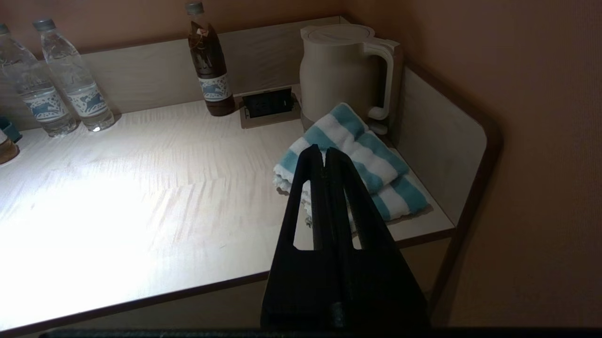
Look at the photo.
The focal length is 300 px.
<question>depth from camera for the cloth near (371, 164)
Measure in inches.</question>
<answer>17 in</answer>
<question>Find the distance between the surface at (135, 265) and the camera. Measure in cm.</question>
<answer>41 cm</answer>
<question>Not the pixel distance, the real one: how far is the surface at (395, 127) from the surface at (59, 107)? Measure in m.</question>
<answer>0.72 m</answer>
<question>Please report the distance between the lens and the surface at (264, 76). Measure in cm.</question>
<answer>76 cm</answer>
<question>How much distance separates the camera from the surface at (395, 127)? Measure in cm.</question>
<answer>52 cm</answer>
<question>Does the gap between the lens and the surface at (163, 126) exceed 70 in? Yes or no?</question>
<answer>no</answer>
